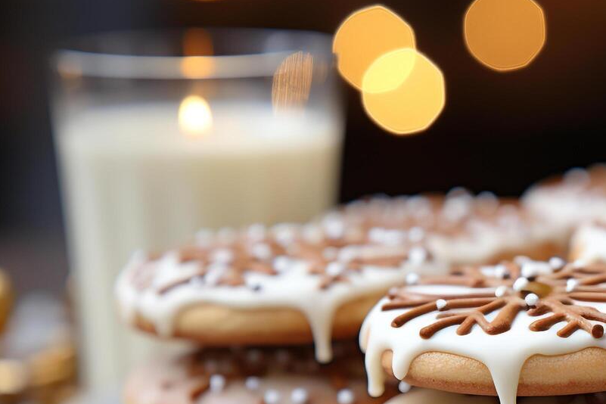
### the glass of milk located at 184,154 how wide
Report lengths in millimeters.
80

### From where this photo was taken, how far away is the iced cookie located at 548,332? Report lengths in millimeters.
335

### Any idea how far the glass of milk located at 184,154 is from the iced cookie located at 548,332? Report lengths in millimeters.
221

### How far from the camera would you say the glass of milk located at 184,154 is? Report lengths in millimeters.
525

